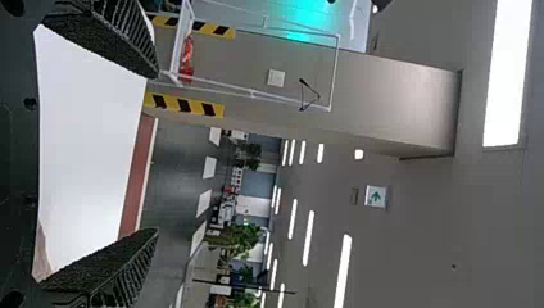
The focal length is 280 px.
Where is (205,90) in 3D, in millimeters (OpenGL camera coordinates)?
(-485, 457, -2035)

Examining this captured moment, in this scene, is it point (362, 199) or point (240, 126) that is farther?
point (362, 199)

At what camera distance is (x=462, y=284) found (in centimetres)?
198.9

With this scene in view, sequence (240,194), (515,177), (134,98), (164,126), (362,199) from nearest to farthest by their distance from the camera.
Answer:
(134,98), (515,177), (164,126), (362,199), (240,194)

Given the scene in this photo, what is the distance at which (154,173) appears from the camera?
10.557 feet

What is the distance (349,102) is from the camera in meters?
2.217

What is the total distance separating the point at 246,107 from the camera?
2.150 m

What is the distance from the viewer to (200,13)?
2164mm

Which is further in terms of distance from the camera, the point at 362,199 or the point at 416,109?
the point at 362,199

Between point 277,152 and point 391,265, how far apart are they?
7315 mm

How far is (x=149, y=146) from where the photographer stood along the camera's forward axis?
9.500 ft

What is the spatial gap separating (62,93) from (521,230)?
223.2cm

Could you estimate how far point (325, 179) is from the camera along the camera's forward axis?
234.10 inches

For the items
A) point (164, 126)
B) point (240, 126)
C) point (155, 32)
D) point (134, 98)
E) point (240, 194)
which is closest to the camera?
point (134, 98)

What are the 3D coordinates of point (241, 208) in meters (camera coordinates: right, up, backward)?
(-1.064, -1.957, -9.774)

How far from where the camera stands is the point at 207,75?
2137 mm

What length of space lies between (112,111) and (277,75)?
1.781 meters

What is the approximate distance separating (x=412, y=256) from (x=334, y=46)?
2.046 metres

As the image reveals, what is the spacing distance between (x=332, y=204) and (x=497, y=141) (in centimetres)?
346.3

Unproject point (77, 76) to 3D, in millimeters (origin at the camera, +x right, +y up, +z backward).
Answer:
(-287, 113, -406)

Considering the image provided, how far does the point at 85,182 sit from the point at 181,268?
571.4cm

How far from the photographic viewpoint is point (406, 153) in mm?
2647
